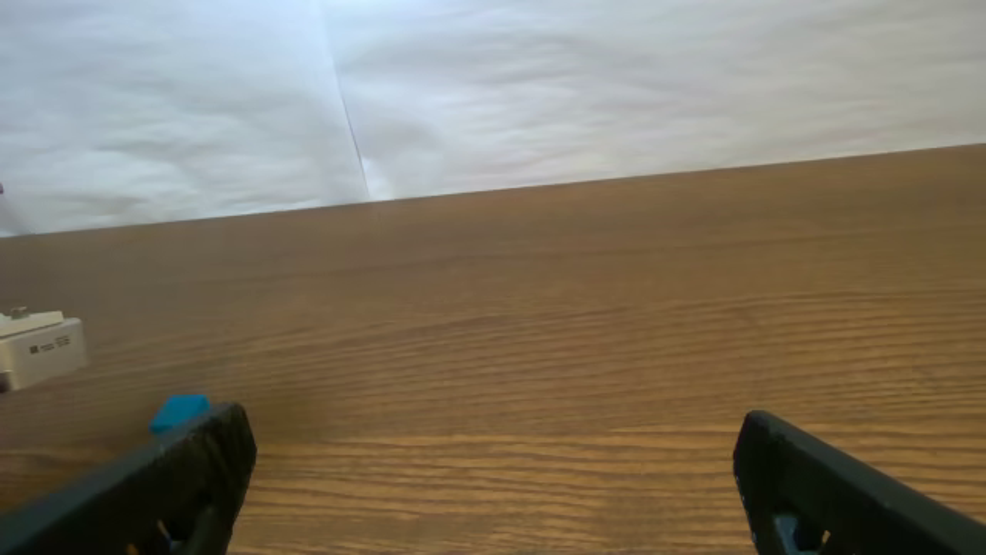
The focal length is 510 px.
The small blue block: left or right of the hand?
Answer: Left
Give the along-axis distance from the fingertip plane to the small blue block. Report lengths in inches.
Answer: 7.3 inches
